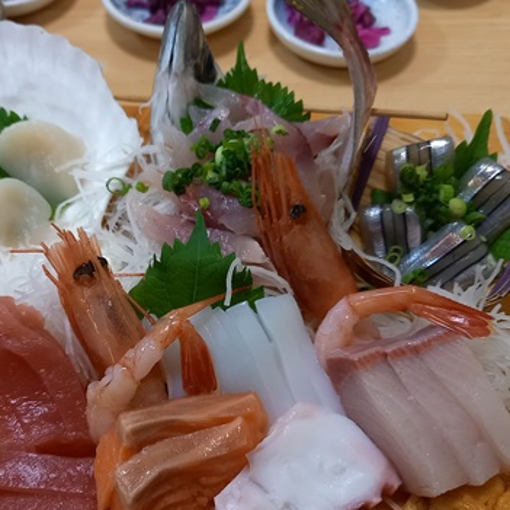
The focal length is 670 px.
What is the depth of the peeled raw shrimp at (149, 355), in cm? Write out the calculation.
Endpoints: (220, 295), (95, 441)
Real span ≈ 6.3 cm
Apparent span = √((220 − 95)² + (441 − 295)²) = 192 px
Distance = focal length × real span ÷ apparent span = 670 × 6.3 ÷ 192 = 22.0 cm
